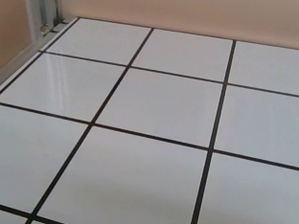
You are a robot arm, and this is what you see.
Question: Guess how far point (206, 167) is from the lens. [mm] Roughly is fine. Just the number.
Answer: 283

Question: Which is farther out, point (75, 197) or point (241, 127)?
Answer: point (241, 127)

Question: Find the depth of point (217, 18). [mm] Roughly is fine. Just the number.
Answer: 489

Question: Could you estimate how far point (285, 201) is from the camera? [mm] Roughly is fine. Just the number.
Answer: 261

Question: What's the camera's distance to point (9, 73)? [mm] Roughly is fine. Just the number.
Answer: 398

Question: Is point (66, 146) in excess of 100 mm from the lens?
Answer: yes

